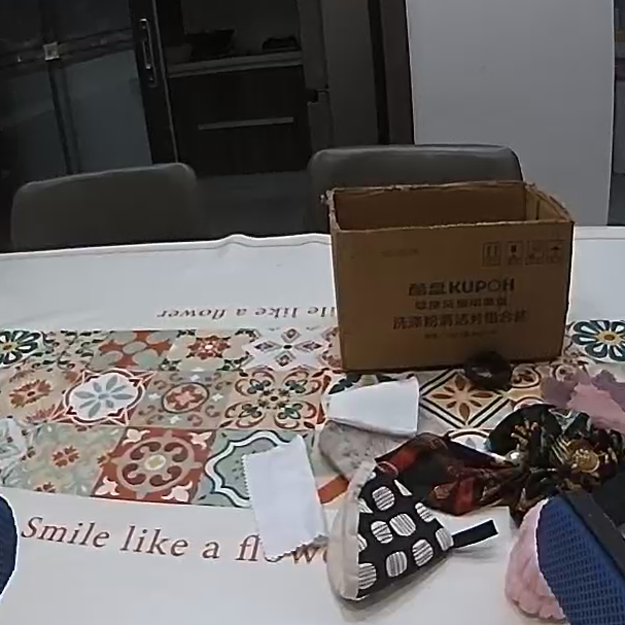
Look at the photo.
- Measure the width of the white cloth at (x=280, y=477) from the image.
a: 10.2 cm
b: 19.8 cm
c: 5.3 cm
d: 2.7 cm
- c: 5.3 cm
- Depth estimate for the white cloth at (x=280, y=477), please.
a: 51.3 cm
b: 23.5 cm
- a: 51.3 cm
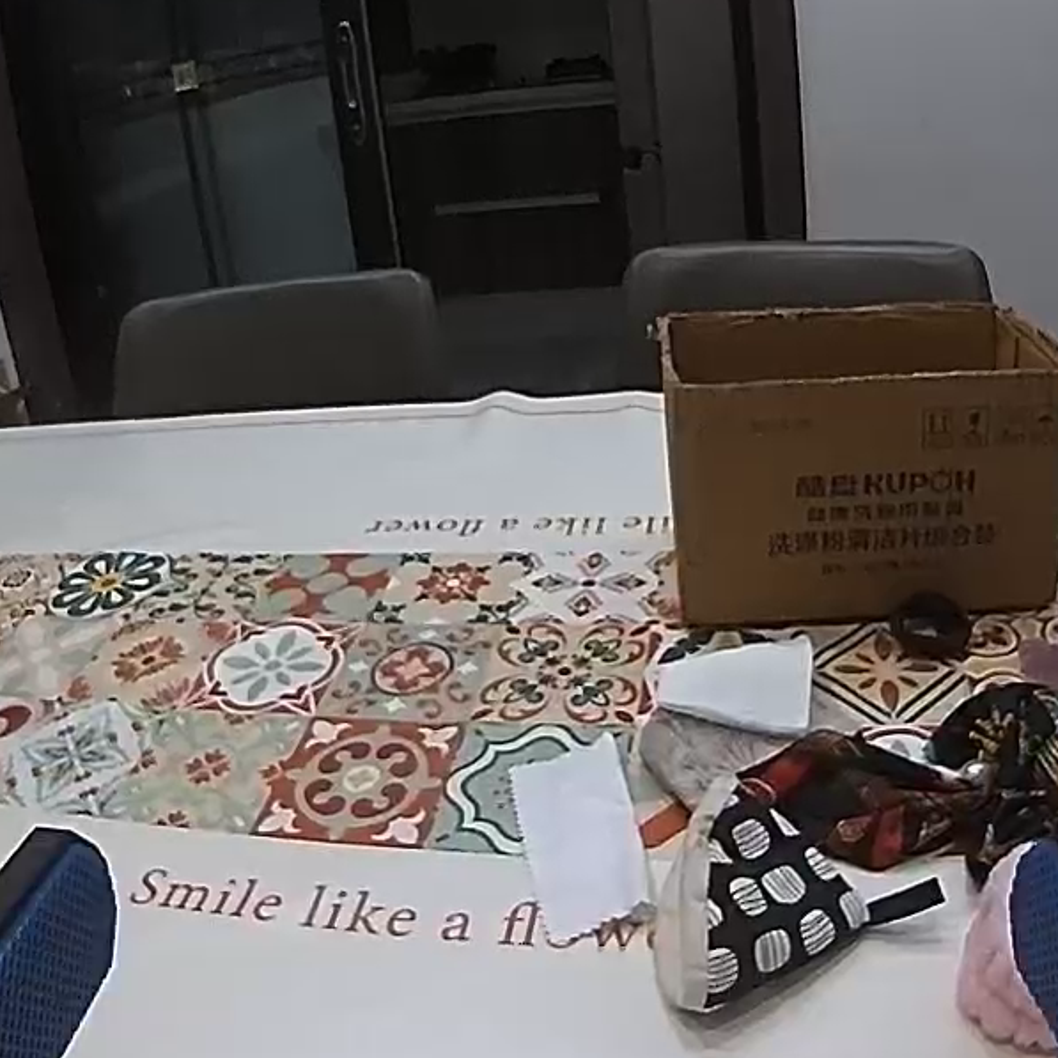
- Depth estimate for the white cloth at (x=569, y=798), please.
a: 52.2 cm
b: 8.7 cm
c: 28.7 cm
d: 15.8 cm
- a: 52.2 cm
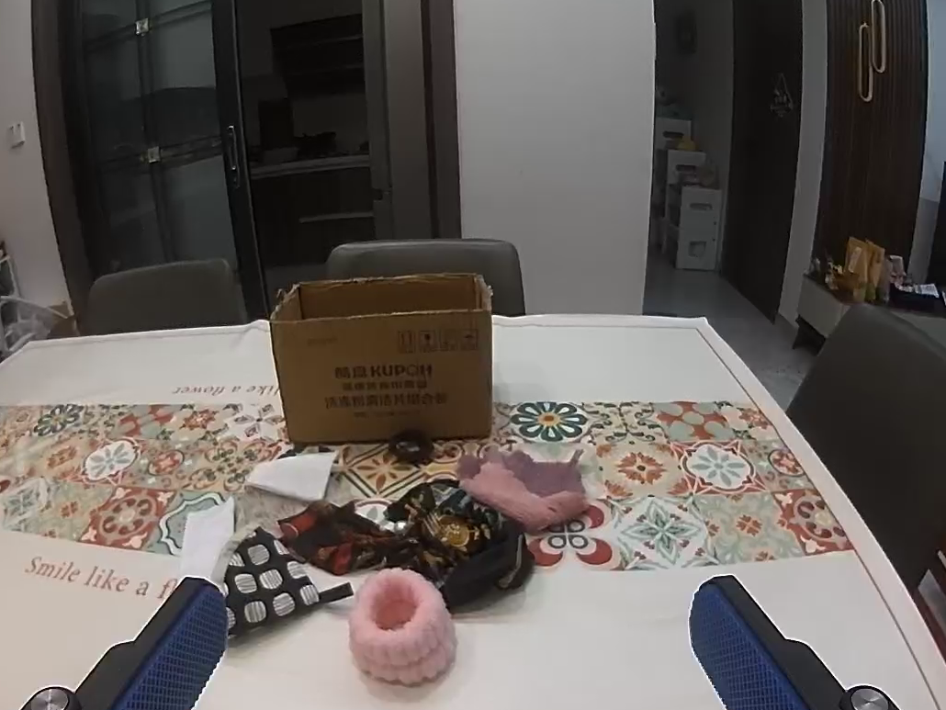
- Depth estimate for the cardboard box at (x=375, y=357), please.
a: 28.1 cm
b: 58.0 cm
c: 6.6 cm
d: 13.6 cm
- b: 58.0 cm
